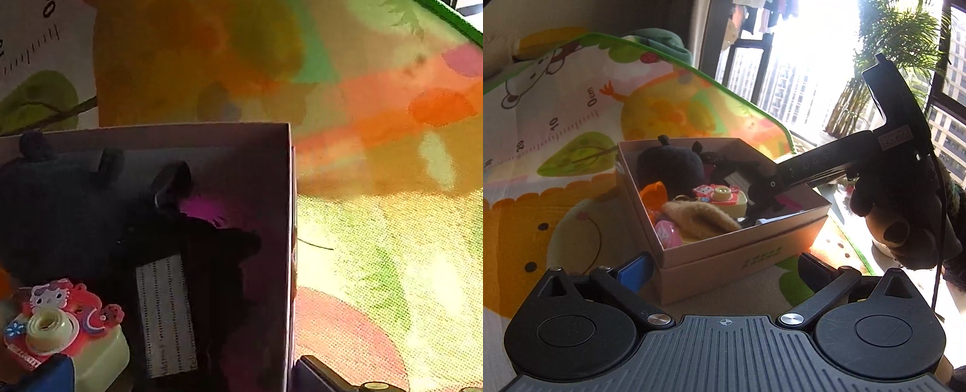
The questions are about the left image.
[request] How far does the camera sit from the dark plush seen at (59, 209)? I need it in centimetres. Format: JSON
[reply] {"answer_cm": 20.6}
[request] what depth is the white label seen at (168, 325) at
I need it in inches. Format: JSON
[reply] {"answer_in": 6.9}
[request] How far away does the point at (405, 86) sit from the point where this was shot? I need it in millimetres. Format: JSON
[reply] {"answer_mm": 282}
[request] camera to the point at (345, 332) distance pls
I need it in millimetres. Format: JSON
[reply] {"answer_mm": 209}
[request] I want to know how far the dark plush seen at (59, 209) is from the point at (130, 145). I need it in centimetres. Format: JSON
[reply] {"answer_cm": 5.2}
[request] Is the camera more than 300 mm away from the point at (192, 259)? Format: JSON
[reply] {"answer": false}
